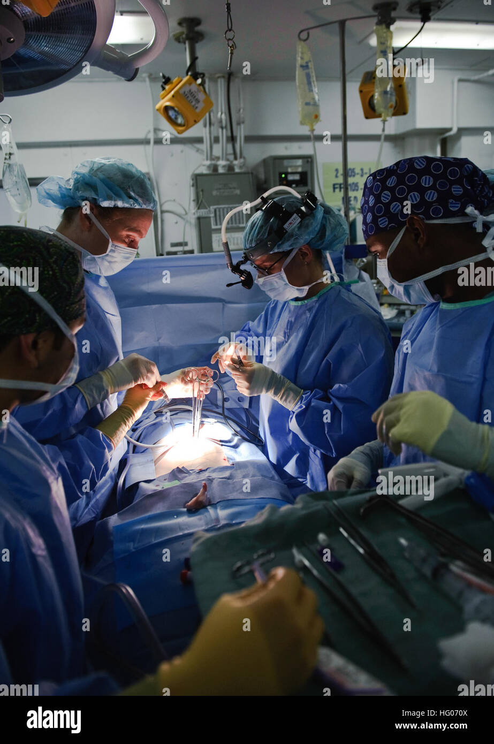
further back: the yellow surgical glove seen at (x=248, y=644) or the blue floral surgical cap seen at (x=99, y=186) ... the blue floral surgical cap
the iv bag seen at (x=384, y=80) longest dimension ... 29 cm
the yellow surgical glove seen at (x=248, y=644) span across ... 12 cm
